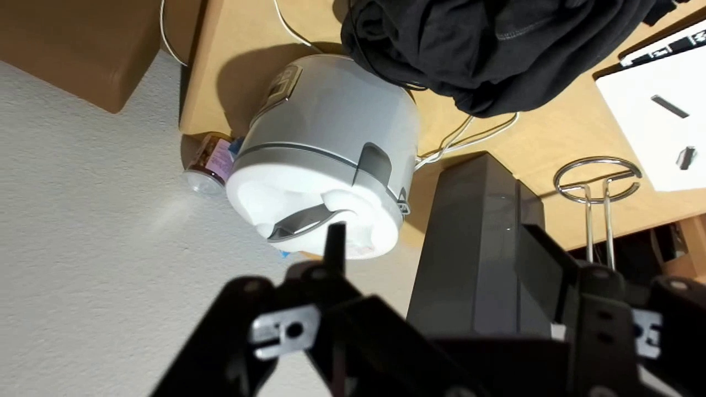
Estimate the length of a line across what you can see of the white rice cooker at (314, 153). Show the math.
Real size ≈ 24.0 cm
Edge pixels: (250, 128), (408, 190)
Size in pixels = sqrt((408 - 250)^2 + (190 - 128)^2) = 170 px
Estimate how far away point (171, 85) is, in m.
0.935
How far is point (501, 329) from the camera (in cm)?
60.0
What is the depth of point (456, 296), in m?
0.611
